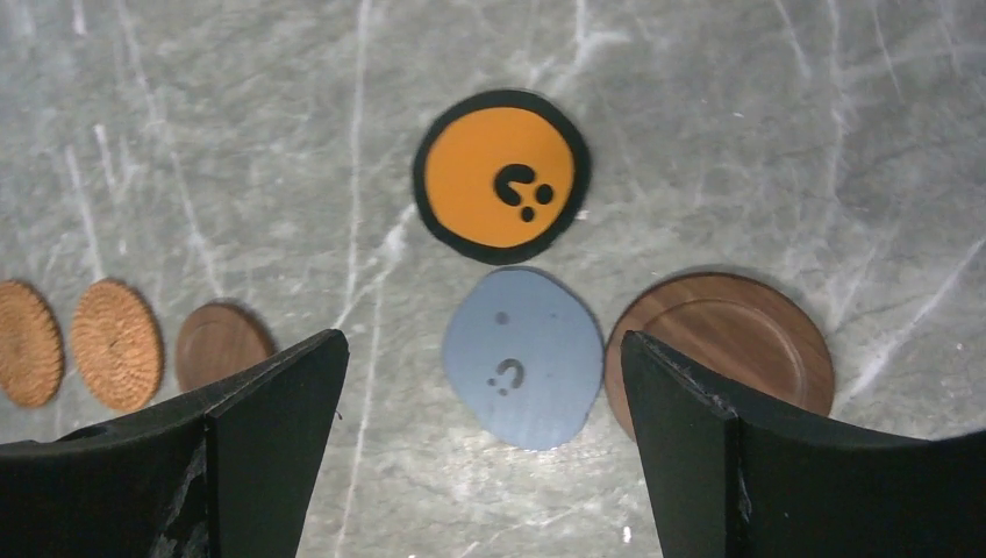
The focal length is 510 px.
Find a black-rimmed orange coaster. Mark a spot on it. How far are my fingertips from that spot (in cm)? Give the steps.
Where the fingertips would meet: pixel (482, 340), depth ~ 14.9 cm
Black-rimmed orange coaster: pixel (501, 159), depth ~ 24.1 cm
Forward = object depth - fingertip depth = 24.1 - 14.9 = 9.2 cm
Right of the fingertips ~ 0.5 cm
Down from the fingertips ~ -7.4 cm
Distance = sqrt(forward**2 + right**2 + down**2) = sqrt(9.2**2 + 0.5**2 + (-7.4)**2) = 11.8 cm
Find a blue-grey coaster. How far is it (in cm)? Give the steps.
Location: (522, 348)
Opposite edges: (462, 304), (587, 411)
Apparent size = sqrt((587 - 462)**2 + (411 - 304)**2) = 165 px
Actual size ~ 8.1 cm
Distance = focal length * actual size / apparent size = 510 * 8.1 / 165 = 25.0 cm
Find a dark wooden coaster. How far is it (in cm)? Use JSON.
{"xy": [223, 340], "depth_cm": 32.2}
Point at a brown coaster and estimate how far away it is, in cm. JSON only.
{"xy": [31, 357], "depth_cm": 41.1}
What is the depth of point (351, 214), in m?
0.280
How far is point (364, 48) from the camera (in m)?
0.265
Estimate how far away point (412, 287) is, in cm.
27.0
